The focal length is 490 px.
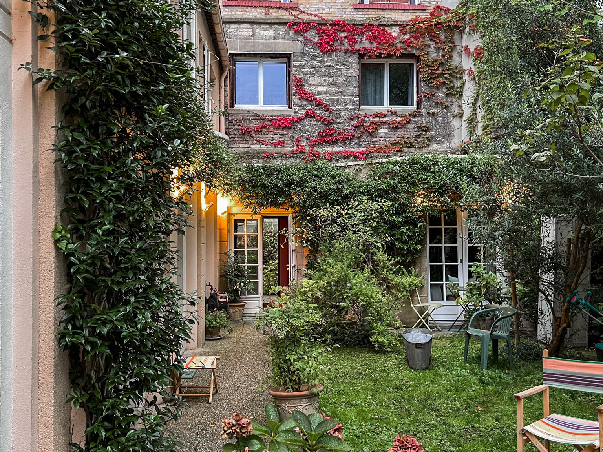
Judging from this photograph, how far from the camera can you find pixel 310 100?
10898 millimetres

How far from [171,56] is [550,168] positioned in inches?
157

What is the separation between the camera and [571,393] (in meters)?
5.81

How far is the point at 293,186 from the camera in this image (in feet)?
32.9

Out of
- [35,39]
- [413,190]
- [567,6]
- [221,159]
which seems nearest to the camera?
[35,39]

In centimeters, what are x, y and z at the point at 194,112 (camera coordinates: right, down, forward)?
(-87, -93, 403)

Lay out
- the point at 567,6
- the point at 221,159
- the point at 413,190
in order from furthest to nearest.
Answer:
the point at 413,190, the point at 221,159, the point at 567,6

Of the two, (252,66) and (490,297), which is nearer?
(490,297)

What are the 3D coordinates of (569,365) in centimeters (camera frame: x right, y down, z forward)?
(210, 110, 386)

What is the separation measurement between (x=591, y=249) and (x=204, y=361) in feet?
18.9

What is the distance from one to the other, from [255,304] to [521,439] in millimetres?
8058

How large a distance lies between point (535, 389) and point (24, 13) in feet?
13.5

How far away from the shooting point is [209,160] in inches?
245

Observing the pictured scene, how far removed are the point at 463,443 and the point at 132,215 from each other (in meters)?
3.44

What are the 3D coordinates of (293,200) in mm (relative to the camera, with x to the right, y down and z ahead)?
(-158, -522, 10047)

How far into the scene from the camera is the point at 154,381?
3.11 metres

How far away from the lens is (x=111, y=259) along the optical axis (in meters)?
2.85

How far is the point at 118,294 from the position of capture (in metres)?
2.88

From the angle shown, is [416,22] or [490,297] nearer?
[490,297]

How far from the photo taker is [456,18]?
10.8 metres

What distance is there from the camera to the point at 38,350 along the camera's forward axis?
264cm

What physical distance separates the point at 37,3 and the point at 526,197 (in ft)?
18.7

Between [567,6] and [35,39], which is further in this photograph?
[567,6]
